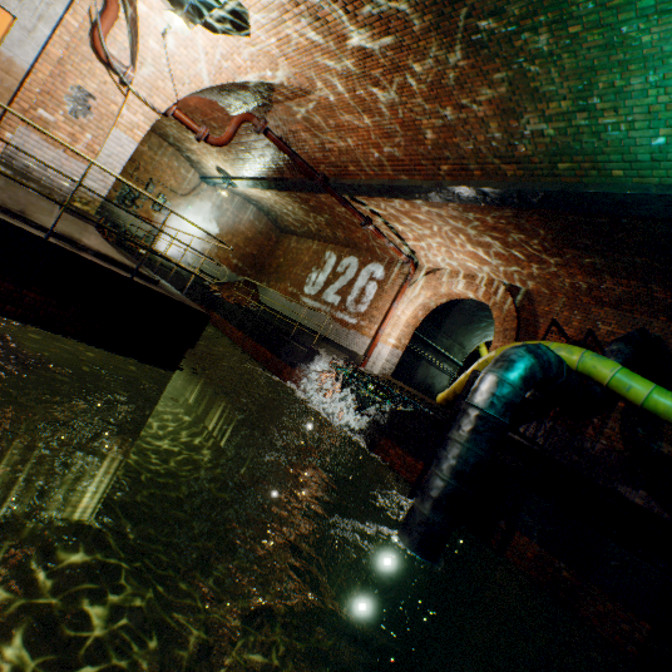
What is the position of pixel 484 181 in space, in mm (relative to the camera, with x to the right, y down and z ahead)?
(2631, -2758, 6998)

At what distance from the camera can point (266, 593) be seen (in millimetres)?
8908

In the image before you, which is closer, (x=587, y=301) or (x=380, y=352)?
(x=587, y=301)

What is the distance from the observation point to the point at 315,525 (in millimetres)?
10290

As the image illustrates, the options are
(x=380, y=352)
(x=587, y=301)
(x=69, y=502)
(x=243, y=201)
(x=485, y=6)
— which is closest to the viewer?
(x=485, y=6)

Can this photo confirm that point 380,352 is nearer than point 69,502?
No

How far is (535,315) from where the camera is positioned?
10.6m

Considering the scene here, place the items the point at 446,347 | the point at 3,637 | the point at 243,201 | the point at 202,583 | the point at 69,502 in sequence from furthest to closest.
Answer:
the point at 243,201, the point at 446,347, the point at 202,583, the point at 69,502, the point at 3,637

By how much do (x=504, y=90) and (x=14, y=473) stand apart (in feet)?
30.3

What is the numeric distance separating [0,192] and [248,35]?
486 centimetres

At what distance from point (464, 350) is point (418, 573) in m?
13.2

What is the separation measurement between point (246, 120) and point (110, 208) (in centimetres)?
1061

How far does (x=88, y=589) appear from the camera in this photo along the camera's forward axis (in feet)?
22.0

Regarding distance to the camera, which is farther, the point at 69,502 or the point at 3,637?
the point at 69,502

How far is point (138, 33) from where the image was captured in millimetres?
6823

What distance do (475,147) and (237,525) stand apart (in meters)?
10.3

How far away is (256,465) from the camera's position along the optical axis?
12.3 meters

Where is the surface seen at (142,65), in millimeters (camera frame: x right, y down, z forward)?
(-3554, -4968, 7126)

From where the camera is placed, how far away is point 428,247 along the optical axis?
12542 millimetres

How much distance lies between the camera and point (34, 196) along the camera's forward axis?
6.95m

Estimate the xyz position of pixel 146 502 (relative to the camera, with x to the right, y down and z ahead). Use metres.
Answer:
(-4.72, 4.10, 10.15)

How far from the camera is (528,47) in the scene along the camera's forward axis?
455cm

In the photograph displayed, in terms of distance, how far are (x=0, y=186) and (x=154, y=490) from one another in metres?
7.93
